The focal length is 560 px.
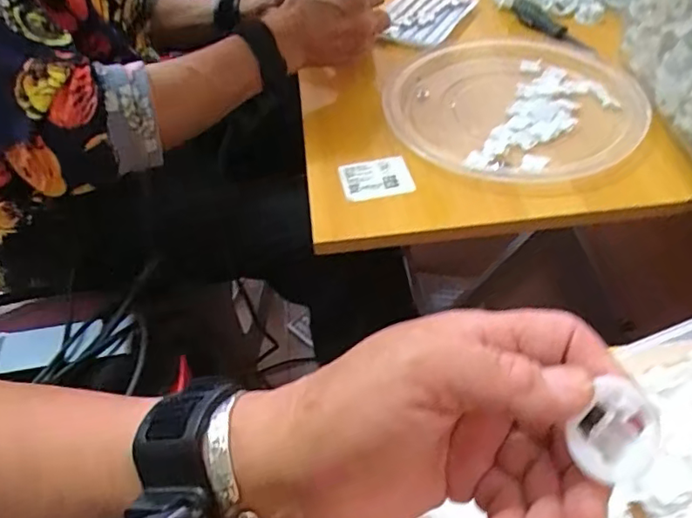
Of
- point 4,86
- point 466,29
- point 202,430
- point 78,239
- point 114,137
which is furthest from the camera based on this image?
point 466,29

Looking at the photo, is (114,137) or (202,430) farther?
(114,137)

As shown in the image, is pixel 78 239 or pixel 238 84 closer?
pixel 238 84

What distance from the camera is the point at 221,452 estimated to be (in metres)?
0.197

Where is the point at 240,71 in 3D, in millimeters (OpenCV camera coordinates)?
(-91, -163, 488)

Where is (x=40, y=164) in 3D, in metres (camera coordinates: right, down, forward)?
(-0.214, -0.066, 0.392)

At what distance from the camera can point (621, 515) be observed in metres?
0.279

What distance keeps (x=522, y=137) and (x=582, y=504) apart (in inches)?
14.70

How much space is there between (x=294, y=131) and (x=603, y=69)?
326 mm

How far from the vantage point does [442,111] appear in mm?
551

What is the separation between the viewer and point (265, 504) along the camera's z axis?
19.6cm

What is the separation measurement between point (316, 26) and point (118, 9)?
9.34 inches

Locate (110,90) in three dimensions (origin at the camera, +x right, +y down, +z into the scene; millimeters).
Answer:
(-169, -120, 401)

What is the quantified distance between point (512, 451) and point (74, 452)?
0.176 m

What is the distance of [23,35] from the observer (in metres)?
0.381

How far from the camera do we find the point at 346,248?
1.445 ft

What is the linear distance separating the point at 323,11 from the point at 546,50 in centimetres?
26.1

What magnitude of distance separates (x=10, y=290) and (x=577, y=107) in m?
0.632

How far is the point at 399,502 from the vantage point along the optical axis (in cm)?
20.6

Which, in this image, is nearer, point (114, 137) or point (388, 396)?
point (388, 396)

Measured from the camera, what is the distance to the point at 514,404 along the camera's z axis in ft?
0.573

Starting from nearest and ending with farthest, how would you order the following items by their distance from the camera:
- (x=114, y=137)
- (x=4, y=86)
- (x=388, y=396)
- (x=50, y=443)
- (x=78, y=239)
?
(x=388, y=396)
(x=50, y=443)
(x=4, y=86)
(x=114, y=137)
(x=78, y=239)

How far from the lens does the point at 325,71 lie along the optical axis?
0.576 metres
